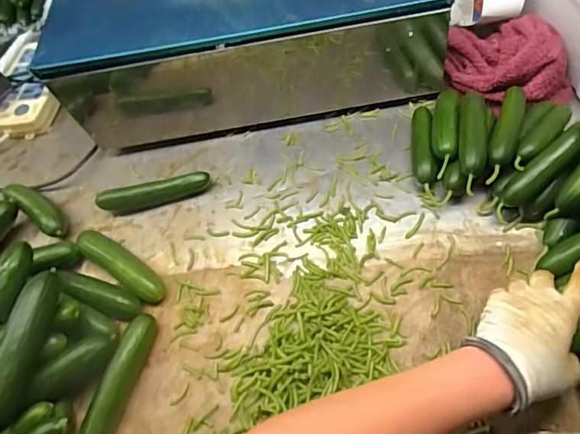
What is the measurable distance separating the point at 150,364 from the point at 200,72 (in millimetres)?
434

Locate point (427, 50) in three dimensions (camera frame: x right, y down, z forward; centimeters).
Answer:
(18.8, -22.8, 60.4)

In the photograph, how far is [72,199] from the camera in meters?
0.669

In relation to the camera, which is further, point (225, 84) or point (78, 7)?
point (225, 84)

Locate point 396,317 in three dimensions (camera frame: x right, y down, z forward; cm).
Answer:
(11.5, 10.7, 50.0)

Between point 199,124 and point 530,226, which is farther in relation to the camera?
point 199,124

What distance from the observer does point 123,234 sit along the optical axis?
626 millimetres

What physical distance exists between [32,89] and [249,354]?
1.745ft

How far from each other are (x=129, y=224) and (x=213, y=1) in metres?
0.304

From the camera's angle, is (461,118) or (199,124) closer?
(461,118)

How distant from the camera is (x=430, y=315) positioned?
19.51 inches

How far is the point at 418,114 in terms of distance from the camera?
1.959 ft

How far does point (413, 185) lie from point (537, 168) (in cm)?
14.9

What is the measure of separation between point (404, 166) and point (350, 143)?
0.082m

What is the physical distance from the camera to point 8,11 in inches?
33.12

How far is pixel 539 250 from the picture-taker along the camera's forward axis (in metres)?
0.502

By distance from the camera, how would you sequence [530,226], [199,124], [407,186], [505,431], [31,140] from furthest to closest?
[31,140] → [199,124] → [407,186] → [530,226] → [505,431]

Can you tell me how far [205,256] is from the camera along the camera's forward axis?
0.582 metres

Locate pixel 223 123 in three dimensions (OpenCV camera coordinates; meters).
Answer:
(-0.092, -0.133, 0.660)

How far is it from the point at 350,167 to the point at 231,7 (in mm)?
247

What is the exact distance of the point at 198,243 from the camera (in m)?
0.597

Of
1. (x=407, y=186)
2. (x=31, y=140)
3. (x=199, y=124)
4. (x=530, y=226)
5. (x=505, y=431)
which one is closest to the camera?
(x=505, y=431)

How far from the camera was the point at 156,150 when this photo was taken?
685 millimetres
